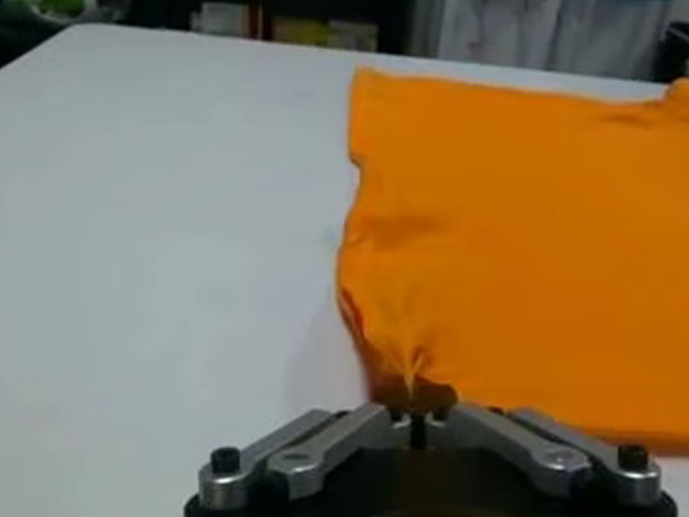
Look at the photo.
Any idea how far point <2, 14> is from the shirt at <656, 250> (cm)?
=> 185.1 centimeters.
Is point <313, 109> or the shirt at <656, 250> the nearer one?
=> The shirt at <656, 250>.
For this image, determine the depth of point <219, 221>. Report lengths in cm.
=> 35.1 centimeters.
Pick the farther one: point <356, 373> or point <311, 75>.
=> Point <311, 75>.
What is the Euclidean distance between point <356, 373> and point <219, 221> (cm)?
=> 13.6 centimeters.
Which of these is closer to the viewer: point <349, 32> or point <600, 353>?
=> Point <600, 353>.
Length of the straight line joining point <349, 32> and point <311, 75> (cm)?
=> 131.0 centimeters.
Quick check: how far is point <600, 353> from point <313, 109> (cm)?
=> 31.7 centimeters.
